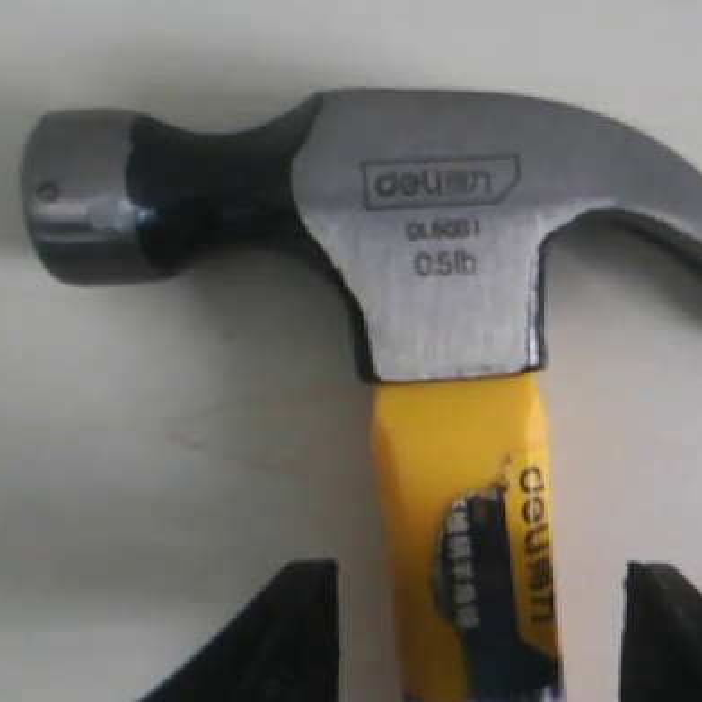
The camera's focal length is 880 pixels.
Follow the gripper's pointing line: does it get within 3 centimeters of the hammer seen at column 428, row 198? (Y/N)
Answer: N
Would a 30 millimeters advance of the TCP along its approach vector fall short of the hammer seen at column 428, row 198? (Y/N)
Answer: N
